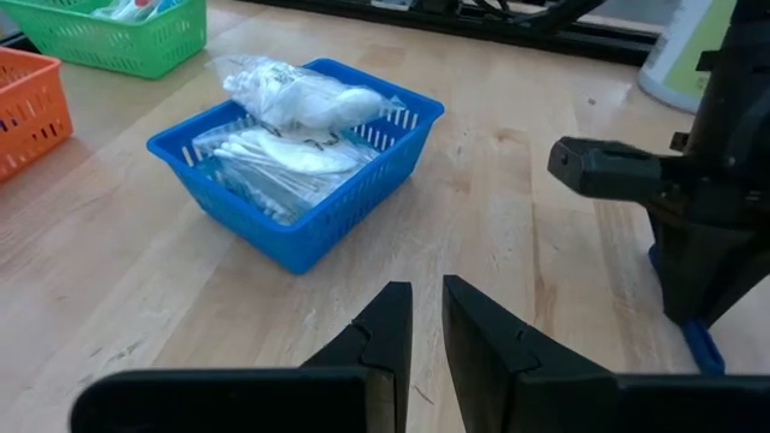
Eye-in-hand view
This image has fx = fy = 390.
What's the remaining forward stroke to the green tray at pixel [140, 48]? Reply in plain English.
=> Along where the gripper points, the separation between its tips and the green tray at pixel [140, 48] is 0.276 m.
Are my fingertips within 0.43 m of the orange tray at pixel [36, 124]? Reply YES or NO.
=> YES.
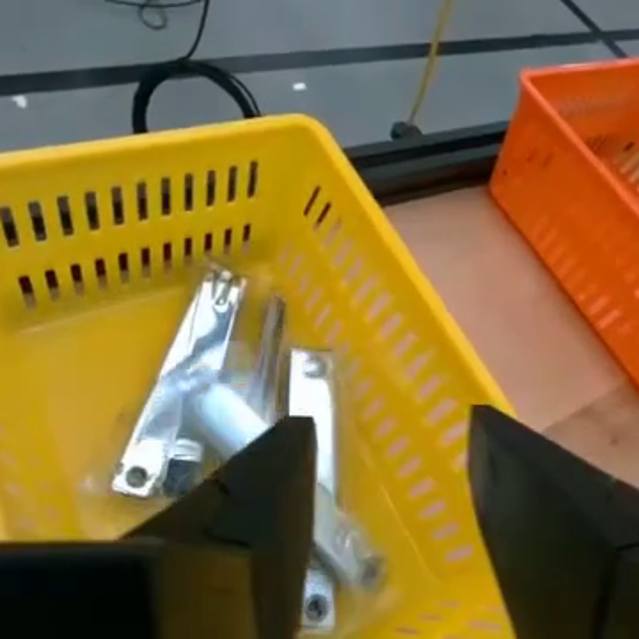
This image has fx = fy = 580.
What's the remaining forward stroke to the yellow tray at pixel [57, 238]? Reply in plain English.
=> Along where the gripper points, the separation between its tips and the yellow tray is 0.060 m.
